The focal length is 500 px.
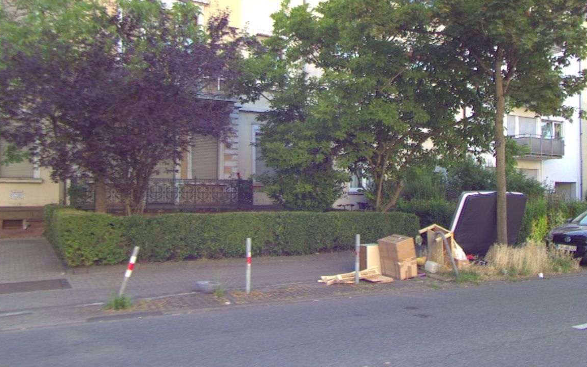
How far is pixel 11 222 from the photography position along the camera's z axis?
52.1 ft

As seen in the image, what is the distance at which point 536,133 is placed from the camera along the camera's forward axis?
92.9 feet

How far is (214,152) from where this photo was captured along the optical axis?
59.3ft

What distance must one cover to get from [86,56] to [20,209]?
8.54m

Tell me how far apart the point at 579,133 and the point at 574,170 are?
7.10 ft

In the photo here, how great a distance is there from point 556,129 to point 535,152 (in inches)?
176

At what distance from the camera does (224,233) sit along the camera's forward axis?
11275 mm

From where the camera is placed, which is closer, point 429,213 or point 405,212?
point 405,212

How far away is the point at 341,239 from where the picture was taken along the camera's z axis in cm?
1299

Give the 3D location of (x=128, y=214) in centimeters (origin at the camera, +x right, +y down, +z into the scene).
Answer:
(-342, 62, 1031)

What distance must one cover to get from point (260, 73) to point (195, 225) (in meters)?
5.08

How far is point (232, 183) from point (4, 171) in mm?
7233

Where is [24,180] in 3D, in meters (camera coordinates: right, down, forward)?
(-8.62, -0.08, 15.93)

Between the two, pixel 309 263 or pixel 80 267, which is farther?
pixel 309 263

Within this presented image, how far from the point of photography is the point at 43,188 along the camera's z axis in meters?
16.3

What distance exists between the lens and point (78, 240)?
9787 millimetres

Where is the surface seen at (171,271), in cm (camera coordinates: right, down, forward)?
(-250, 171, 1017)

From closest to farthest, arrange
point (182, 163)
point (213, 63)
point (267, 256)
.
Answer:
1. point (213, 63)
2. point (267, 256)
3. point (182, 163)

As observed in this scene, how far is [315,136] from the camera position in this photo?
12922mm

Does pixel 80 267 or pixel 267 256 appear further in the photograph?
pixel 267 256

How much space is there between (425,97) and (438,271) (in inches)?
244

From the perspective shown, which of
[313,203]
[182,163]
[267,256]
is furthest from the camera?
[182,163]

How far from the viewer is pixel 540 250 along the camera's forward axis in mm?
11638
